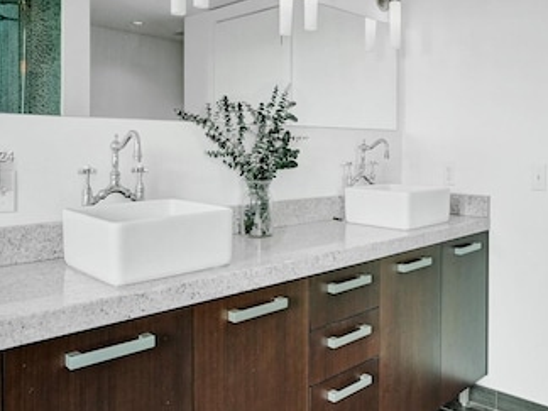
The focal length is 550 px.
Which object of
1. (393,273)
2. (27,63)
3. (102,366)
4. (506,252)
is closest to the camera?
(102,366)

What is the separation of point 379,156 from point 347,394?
49.9 inches

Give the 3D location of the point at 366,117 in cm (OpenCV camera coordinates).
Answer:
(46, -44, 267)

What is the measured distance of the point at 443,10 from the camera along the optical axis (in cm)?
259

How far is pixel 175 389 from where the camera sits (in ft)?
4.68

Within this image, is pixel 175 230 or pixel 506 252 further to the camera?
pixel 506 252

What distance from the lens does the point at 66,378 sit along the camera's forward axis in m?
1.26

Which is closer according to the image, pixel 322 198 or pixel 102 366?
pixel 102 366

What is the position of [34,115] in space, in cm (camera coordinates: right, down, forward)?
(-69, -27, 167)

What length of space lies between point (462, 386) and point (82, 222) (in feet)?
5.89

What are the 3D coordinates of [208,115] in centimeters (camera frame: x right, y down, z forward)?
(-23, -34, 206)

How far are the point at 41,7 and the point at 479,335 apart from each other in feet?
7.18

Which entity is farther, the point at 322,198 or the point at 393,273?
the point at 322,198

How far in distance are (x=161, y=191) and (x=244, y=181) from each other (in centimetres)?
32

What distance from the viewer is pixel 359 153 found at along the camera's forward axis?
2.64 meters

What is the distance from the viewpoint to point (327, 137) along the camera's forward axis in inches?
98.8

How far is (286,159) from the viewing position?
2.08 metres

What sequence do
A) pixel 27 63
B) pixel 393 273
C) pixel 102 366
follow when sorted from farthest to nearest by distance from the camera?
pixel 393 273 → pixel 27 63 → pixel 102 366

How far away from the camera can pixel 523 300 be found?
2.42 meters

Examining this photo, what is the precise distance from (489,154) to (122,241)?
1.79 m

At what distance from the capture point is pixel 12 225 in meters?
1.65

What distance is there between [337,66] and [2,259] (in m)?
1.59

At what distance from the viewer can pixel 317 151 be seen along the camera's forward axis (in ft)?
8.12
